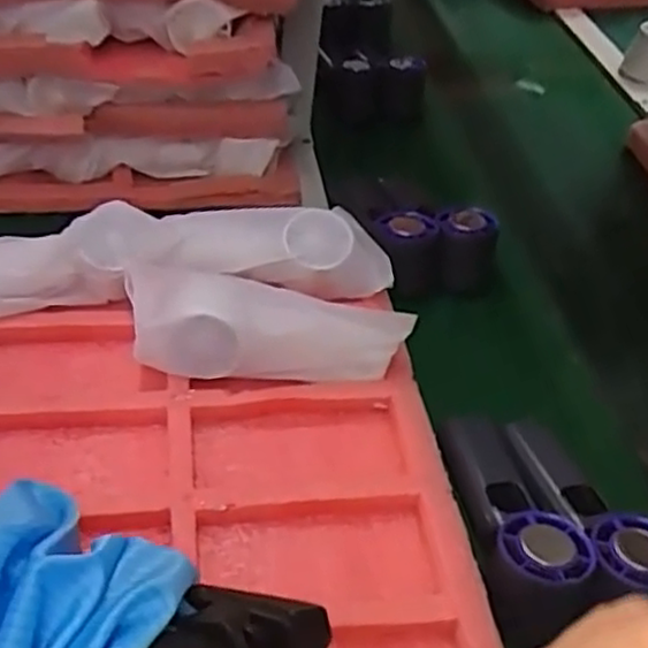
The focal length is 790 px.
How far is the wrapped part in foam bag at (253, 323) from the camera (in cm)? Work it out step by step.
Edge pixels: (126, 292), (412, 331)
Real size ≈ 20.6 cm
Size in pixels = √((412 - 126)² + (331 - 292)²) = 289 px
Distance from the camera = focal length · real size / size in pixels = 790 · 20.6 / 289 = 56.3 cm
